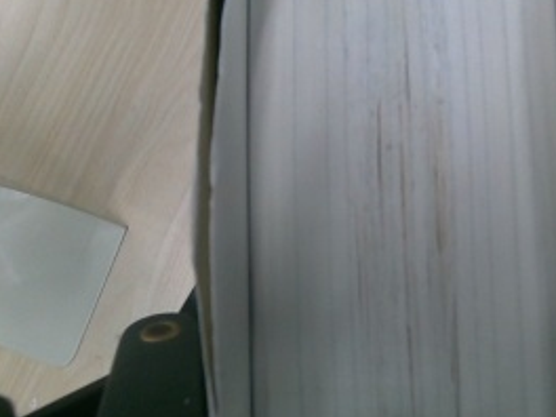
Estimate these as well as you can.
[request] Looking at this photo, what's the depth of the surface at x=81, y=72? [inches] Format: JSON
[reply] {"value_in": 11.0}
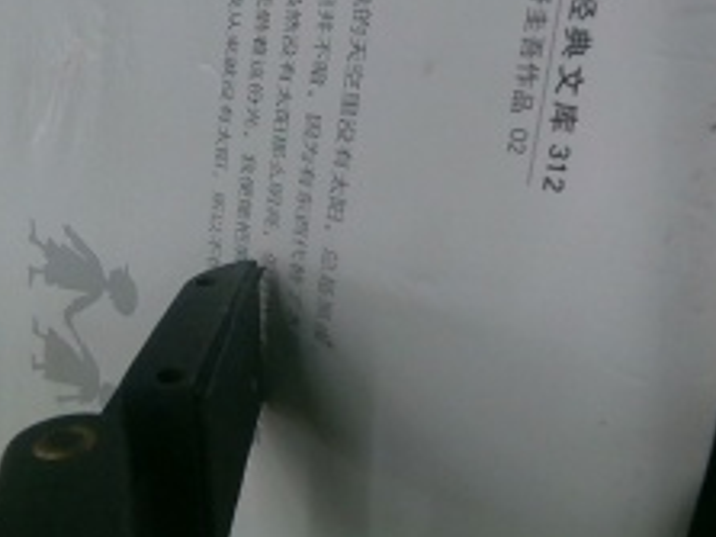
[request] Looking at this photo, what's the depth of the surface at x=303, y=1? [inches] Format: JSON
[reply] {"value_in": 4.0}
